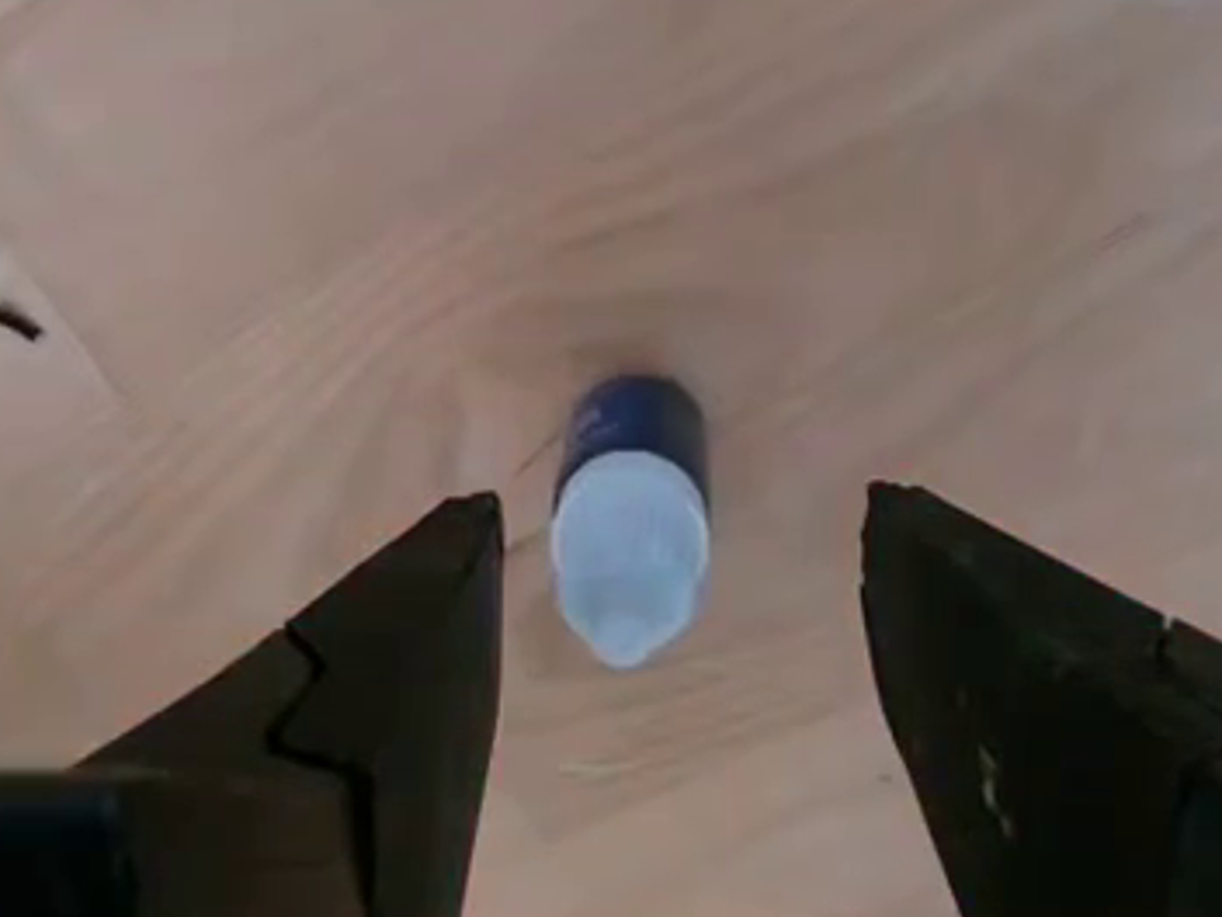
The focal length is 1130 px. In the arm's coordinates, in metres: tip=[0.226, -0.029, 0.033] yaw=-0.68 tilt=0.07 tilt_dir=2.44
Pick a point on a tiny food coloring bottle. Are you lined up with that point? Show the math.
Tiny food coloring bottle: pixel (630, 512)
Going straight down, the gripper lands at: (671, 420)
Gap right in the image ≈ -0.005 m
Gap up in the image ≈ -0.007 m
Image right, in the arm's axes = (cos(yaw), sin(yaw)) = (cos(-0.68), sin(-0.68)) = (0.778, -0.629)
Image up, in the arm's axes = (-sin(yaw), cos(yaw)) = (0.629, 0.778)
Move = gap right × image right + gap up × image up = -0.005 × (0.778, -0.629) + (-0.007) × (0.629, 0.778) = (-0.008, -0.002) m
Target = tip + move = (0.226, -0.029) + (-0.008, -0.002) = (0.218, -0.031) m
Length of the move = √((-0.008)² + (-0.002)²) = 0.008 m
Lined up (within 0.02 m)? 0.008 < 0.02, so yes
